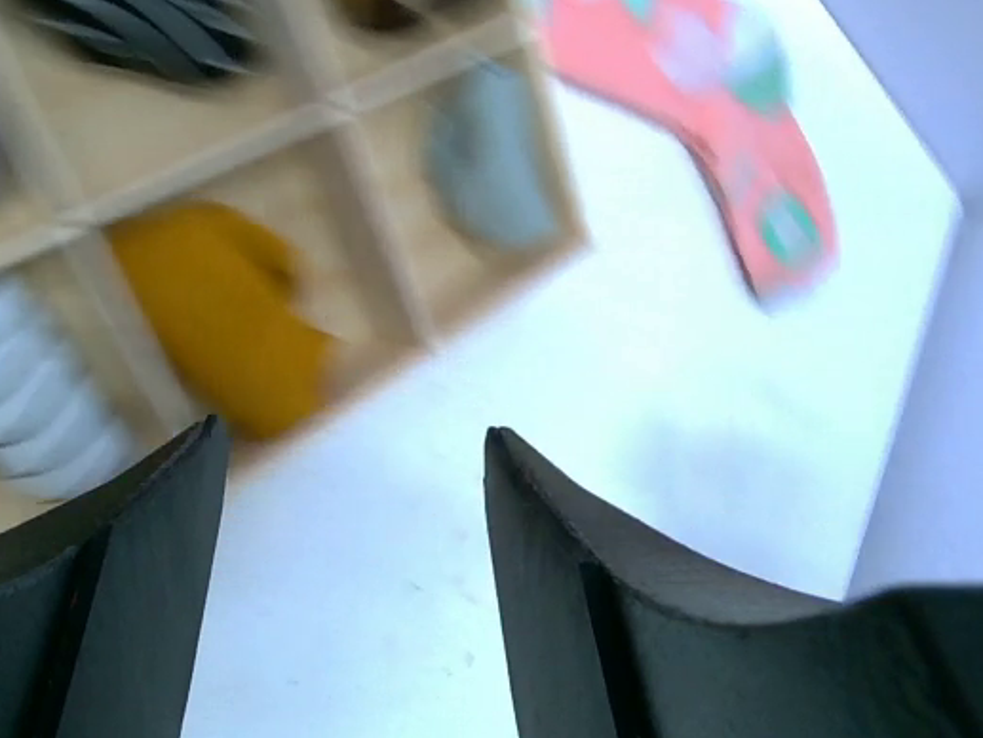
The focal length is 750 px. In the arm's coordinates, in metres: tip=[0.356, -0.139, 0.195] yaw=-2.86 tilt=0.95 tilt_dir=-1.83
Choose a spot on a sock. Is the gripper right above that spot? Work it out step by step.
Sock: at (641, 37)
Going straight down, the gripper lands at: (140, 365)
Offset right in the image ≈ 0.295 m
Offset up in the image ≈ 0.169 m
Image right, in the arm's axes = (cos(yaw), sin(yaw)) = (cos(-2.86), sin(-2.86)) = (-0.961, -0.278)
Image up, in the arm's axes = (-sin(yaw), cos(yaw)) = (0.278, -0.961)
Move = offset right × image right + offset up × image up = 0.295 × (-0.961, -0.278) + 0.169 × (0.278, -0.961) = (-0.237, -0.244) m
Goal = tip + move = (0.356, -0.139) + (-0.237, -0.244) = (0.119, -0.383) m
Distance to move = √((-0.237)² + (-0.244)²) = 0.340 m
Lined up (within 0.02 m)? 0.340 ≥ 0.02, so no
